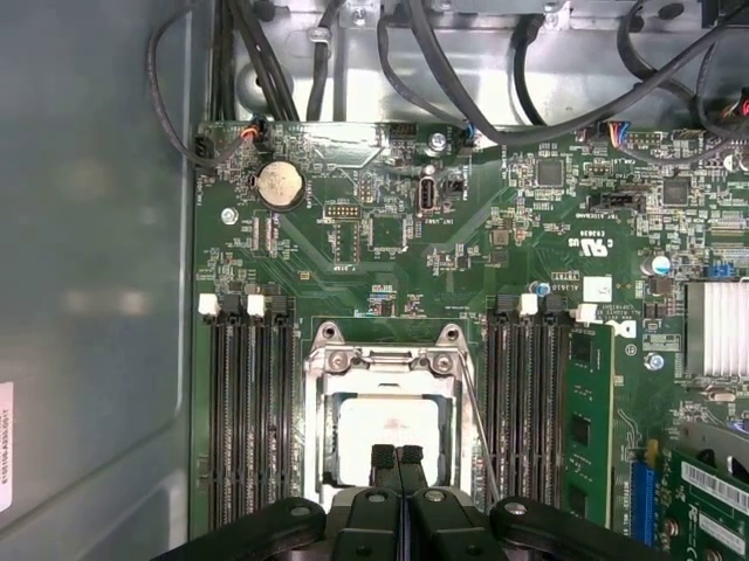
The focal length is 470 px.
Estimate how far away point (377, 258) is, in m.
0.211
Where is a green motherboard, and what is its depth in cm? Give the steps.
Location: (396, 233)
Edges: (194, 328), (684, 332)
Apparent size = √((684 - 194)² + (332 - 328)²) = 490 px
True size ≈ 22.3 cm
Depth = focal length · true size / apparent size = 470 · 22.3 / 490 = 21.4 cm
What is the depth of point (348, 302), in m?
0.211
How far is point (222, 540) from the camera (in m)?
0.092
